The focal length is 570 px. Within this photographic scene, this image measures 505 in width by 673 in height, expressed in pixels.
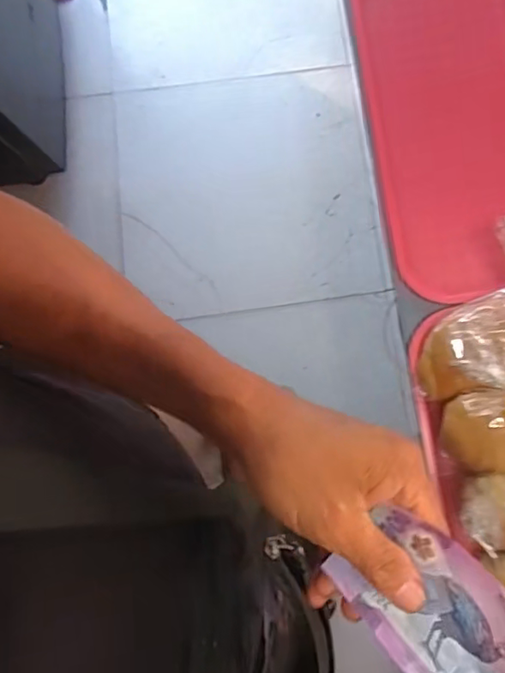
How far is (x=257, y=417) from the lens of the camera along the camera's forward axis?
0.938ft

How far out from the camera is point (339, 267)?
4.274 feet

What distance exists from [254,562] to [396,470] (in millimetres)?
142

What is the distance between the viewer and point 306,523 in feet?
0.905

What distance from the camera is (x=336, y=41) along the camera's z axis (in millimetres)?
1331

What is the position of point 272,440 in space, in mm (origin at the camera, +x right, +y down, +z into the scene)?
(13, 49, 281)

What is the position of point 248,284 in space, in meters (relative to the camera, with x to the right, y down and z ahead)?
(0.004, -0.125, 1.326)

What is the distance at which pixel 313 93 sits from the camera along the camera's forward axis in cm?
136.5

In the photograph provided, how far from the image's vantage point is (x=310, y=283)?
130.6 centimetres

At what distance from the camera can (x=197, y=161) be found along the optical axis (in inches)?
54.20

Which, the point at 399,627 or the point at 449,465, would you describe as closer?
the point at 399,627

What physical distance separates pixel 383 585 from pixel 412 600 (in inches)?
0.70

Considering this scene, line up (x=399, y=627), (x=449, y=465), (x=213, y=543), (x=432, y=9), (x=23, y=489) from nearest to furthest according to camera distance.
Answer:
(x=23, y=489)
(x=399, y=627)
(x=213, y=543)
(x=449, y=465)
(x=432, y=9)

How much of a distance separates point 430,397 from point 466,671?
0.885 feet

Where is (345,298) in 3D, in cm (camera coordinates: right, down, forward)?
(22.5, -9.0, 129.4)

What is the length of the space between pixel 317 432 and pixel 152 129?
1.280 m

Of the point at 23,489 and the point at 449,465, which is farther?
the point at 449,465

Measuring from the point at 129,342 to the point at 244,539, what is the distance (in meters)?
0.154

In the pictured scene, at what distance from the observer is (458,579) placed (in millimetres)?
274

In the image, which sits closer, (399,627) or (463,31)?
(399,627)

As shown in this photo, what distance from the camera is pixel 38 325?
0.330 m

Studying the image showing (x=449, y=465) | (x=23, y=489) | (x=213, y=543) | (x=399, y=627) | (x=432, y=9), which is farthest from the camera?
(x=432, y=9)

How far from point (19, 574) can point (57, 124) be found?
141.3cm
